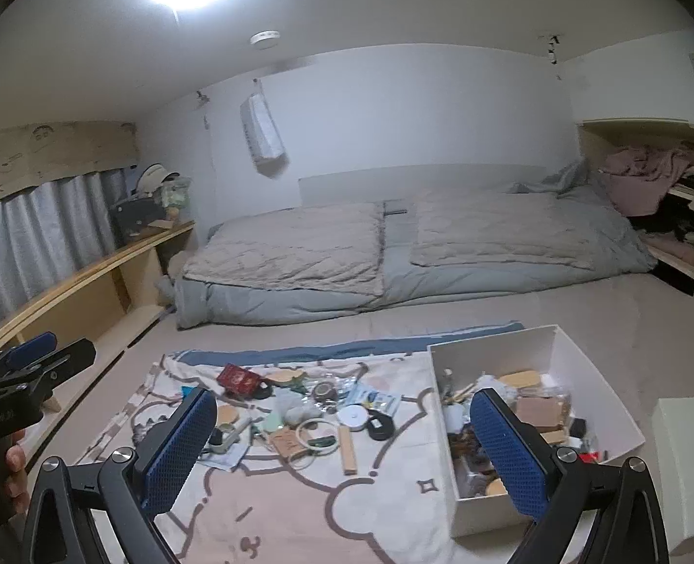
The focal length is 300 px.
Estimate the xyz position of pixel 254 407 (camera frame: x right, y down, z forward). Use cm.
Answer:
(-19.2, 25.9, 56.1)

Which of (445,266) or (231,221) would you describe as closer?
(445,266)

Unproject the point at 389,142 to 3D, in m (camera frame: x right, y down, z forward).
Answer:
(0.182, -0.600, 1.178)

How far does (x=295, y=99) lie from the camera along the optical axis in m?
1.12

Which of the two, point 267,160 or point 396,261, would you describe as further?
point 267,160

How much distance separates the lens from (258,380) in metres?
0.61

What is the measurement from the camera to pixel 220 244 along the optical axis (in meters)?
1.04

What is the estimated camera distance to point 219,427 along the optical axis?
486mm

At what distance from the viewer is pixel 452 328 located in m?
0.76

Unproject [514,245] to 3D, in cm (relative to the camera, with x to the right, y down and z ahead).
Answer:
(55.3, -12.9, 88.1)

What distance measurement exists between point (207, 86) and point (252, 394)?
136.4cm

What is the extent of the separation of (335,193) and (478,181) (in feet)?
2.08

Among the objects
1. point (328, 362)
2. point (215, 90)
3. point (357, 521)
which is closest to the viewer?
point (357, 521)

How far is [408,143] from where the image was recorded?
1.18m

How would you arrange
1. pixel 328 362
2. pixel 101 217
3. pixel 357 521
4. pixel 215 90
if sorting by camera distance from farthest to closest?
pixel 215 90, pixel 101 217, pixel 328 362, pixel 357 521

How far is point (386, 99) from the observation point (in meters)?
1.11

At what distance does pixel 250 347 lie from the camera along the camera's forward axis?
0.81 meters

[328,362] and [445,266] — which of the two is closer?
[328,362]

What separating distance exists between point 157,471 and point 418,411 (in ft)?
1.67

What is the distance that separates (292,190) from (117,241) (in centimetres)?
88.9

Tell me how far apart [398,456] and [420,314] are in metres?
0.51

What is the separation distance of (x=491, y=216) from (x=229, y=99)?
1217mm

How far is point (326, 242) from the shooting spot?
103.0 centimetres
